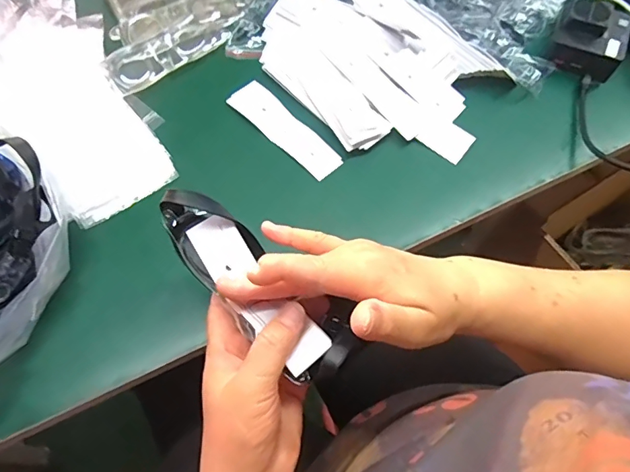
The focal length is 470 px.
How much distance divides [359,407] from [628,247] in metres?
0.62

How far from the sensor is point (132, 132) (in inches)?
18.44

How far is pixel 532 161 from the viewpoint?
18.92 inches

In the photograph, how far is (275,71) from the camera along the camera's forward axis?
513mm

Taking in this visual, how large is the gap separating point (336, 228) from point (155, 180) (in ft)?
0.60

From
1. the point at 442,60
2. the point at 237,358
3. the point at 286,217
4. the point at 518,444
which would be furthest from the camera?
the point at 442,60

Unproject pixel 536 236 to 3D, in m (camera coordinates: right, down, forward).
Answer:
(0.261, 0.000, 0.568)

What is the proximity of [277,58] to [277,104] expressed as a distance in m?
0.06

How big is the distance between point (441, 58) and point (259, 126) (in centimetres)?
20.6

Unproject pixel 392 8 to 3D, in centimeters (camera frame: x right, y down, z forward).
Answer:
(8.6, -25.2, 52.5)

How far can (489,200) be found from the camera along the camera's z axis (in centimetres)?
45.6

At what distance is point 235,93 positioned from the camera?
503mm

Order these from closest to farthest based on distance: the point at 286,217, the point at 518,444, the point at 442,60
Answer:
the point at 518,444
the point at 286,217
the point at 442,60

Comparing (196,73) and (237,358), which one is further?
(196,73)

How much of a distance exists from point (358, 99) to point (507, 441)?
0.34m

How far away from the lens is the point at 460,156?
474mm

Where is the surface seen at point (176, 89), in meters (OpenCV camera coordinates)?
(-0.153, -0.162, 0.513)

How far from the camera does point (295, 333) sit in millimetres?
305

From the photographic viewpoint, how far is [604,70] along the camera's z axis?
0.52 m

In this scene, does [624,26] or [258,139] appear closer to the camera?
[258,139]

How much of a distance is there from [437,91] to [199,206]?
0.998 feet

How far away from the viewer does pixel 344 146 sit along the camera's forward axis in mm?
467
